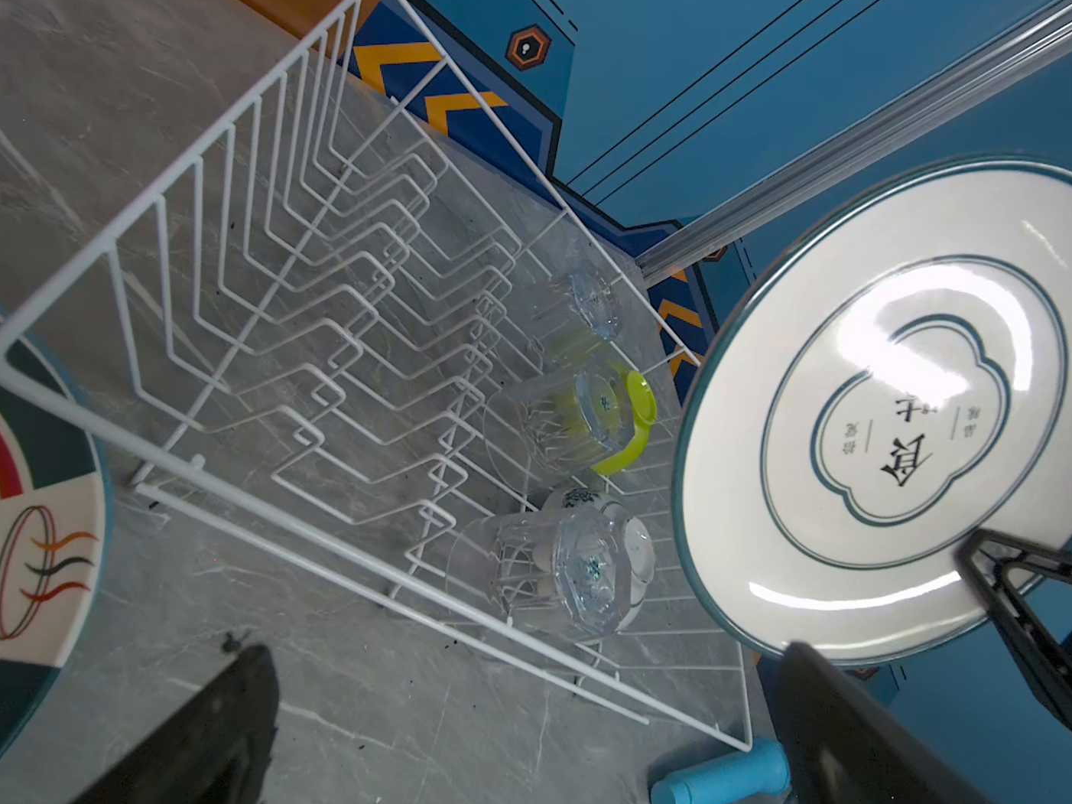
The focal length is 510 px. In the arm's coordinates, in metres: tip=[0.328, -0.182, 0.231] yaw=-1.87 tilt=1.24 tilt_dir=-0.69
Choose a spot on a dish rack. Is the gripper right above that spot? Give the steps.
Dish rack: at (316, 272)
Spot straight below the gripper: (133, 724)
Offset right in the picture ~ 0.016 m
Offset up in the picture ~ 0.252 m
Picture right, in the arm's axes = (cos(yaw), sin(yaw)) = (cos(-1.87), sin(-1.87)) = (-0.295, -0.956)
Picture up, in the arm's axes = (-sin(yaw), cos(yaw)) = (0.956, -0.295)
Move = offset right * picture right + offset up * picture up = 0.016 * (-0.295, -0.956) + 0.252 * (0.956, -0.295) = (0.236, -0.090) m
New position = tip + move = (0.328, -0.182) + (0.236, -0.090) = (0.564, -0.272) m
Length of the move = sqrt(0.236**2 + (-0.090)**2) = 0.253 m
Lined up (within 0.02 m)? 0.253 >= 0.02, so no
